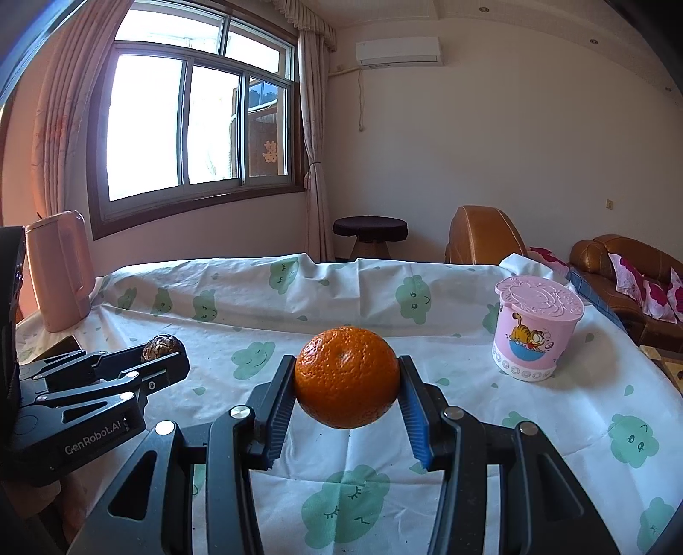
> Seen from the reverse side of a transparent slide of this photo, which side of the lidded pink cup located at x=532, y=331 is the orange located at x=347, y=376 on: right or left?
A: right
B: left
A: right
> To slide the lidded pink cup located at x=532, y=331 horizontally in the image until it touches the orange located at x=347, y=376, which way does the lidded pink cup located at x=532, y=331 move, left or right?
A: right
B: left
B: left
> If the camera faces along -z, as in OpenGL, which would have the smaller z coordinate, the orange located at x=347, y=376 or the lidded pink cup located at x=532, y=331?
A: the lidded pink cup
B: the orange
A: the lidded pink cup
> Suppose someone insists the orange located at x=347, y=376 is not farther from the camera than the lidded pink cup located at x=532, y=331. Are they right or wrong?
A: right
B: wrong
A: right
